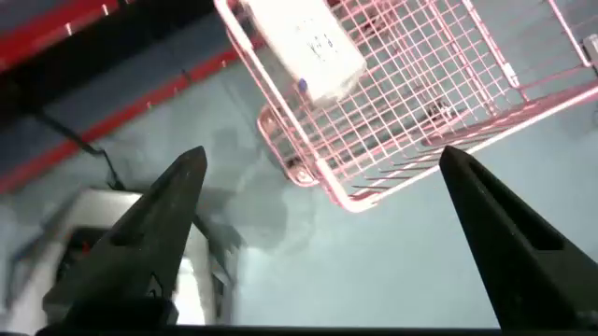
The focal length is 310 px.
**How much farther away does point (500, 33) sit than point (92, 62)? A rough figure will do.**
Roughly 0.24 m farther from the camera.

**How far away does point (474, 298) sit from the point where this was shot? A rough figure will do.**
Maybe 1.17 m.

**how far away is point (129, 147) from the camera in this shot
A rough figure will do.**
It's about 1.04 m away.

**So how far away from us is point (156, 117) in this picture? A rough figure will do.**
Roughly 1.04 m.

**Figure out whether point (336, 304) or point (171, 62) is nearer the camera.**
Point (171, 62) is closer.

